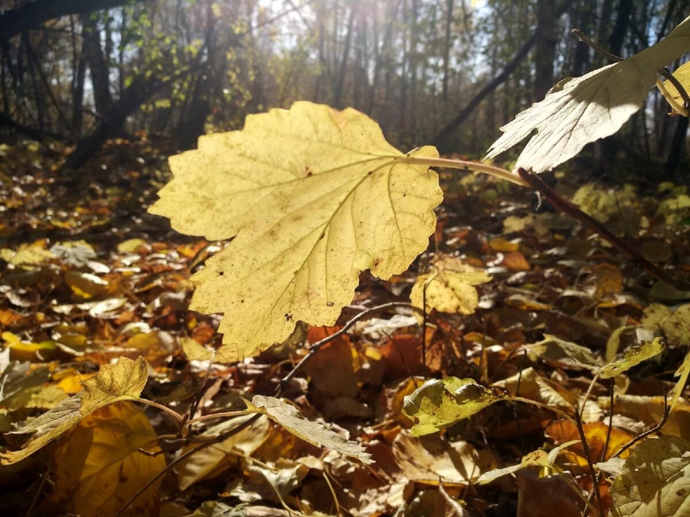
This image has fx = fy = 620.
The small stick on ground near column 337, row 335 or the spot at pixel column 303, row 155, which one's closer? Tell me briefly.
Going with the spot at pixel column 303, row 155.
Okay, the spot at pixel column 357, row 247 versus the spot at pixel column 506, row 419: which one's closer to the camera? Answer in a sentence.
The spot at pixel column 357, row 247 is closest.
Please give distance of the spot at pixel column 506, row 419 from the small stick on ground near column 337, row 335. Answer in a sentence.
It's about 3.2in.
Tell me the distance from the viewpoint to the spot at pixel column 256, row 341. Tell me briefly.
Close to 7.6in.
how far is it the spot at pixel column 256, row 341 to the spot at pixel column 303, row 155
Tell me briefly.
Best guess: 2.3in.
